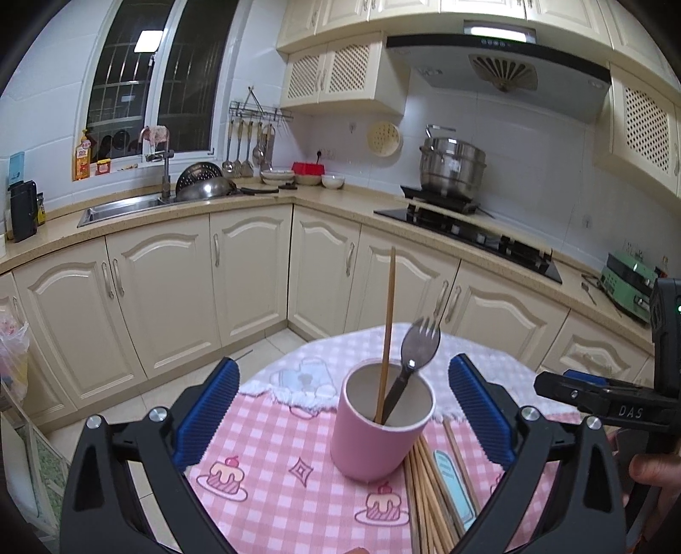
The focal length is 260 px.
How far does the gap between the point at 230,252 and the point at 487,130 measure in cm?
137.3

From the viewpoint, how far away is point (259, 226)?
43.95 inches

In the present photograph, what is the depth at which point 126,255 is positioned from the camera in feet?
2.226

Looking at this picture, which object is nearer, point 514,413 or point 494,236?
point 514,413

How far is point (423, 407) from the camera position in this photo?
20.7 centimetres

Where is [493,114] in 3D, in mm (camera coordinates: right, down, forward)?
(765, -866, 957)

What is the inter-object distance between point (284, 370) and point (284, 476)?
0.158 meters

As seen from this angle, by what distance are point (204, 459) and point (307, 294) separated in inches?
44.81

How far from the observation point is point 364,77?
1013mm

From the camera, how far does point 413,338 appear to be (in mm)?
242

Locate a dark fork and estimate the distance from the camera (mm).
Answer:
[415,354], 231 mm

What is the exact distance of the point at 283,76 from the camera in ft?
4.356

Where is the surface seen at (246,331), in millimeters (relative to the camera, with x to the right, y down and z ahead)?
(-505, 243, 1294)

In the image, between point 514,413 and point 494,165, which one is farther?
point 494,165

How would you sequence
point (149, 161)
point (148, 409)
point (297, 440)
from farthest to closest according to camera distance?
point (149, 161), point (148, 409), point (297, 440)

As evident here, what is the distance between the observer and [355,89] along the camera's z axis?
1.074 meters

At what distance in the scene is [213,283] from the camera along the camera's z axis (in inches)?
40.78

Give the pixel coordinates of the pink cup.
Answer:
(381, 422)

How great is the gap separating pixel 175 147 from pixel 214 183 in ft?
1.828
